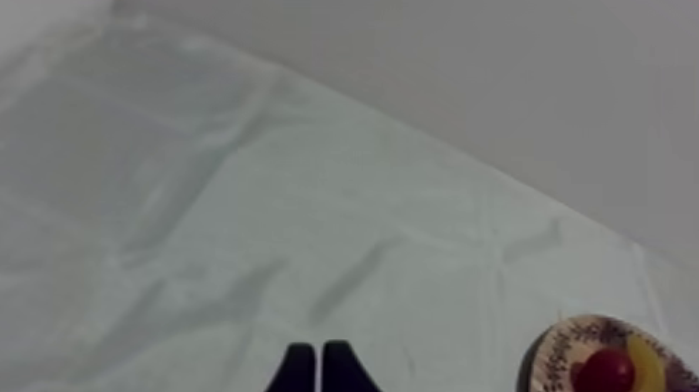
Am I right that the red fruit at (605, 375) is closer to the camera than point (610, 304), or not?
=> Yes
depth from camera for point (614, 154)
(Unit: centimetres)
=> 66.8
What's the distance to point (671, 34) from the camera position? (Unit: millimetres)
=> 589
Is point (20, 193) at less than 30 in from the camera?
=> Yes
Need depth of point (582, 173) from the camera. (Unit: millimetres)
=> 683
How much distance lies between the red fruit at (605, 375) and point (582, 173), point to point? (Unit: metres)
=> 0.348
